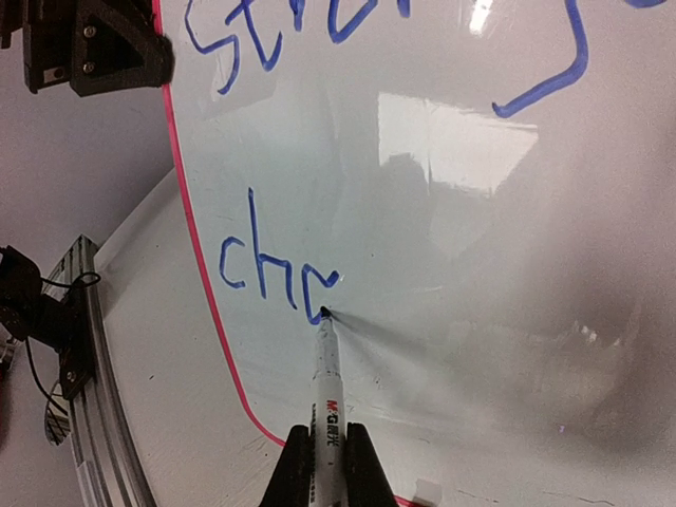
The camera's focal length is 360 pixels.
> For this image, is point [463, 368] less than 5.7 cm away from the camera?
No.
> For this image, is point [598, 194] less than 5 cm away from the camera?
No.
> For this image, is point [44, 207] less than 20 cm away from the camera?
No.
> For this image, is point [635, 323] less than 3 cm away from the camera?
No.
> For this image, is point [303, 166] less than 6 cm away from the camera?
No.
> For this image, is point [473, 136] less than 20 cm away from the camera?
Yes.
